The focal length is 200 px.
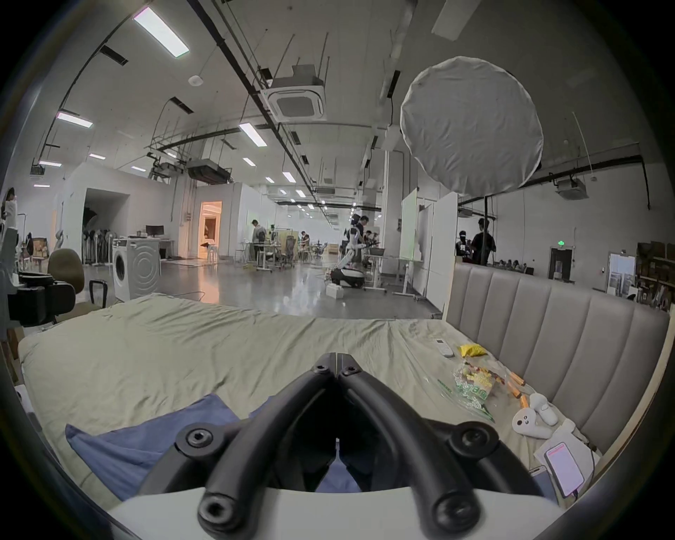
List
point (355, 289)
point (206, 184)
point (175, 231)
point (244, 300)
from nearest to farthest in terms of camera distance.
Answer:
point (244, 300) < point (355, 289) < point (175, 231) < point (206, 184)

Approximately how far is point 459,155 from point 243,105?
5305mm

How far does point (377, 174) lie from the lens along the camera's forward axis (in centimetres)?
678.4

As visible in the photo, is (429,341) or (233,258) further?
(233,258)

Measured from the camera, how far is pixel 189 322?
2.426 ft

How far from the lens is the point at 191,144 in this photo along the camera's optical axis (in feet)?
16.312

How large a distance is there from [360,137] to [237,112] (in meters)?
4.032

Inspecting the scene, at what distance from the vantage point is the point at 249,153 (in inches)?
246.60

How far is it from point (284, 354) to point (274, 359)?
0.049m

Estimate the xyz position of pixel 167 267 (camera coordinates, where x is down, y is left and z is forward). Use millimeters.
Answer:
(-73, 4972, 4425)

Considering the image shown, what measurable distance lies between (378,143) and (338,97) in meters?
2.329

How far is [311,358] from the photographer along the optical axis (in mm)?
646

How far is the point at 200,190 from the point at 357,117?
6.272m

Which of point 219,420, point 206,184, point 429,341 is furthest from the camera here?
point 206,184

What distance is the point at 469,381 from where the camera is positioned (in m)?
0.437

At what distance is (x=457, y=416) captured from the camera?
1.169 feet

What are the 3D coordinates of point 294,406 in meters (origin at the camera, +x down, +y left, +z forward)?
(0.052, 0.017, 0.064)

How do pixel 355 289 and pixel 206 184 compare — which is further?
pixel 206 184

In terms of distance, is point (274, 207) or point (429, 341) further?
point (274, 207)

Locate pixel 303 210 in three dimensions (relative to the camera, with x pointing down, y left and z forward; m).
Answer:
(-2.296, 1.321, 7.328)

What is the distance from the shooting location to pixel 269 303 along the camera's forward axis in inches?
110.39

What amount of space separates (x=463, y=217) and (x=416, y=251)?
6419 mm

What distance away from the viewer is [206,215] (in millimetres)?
6508
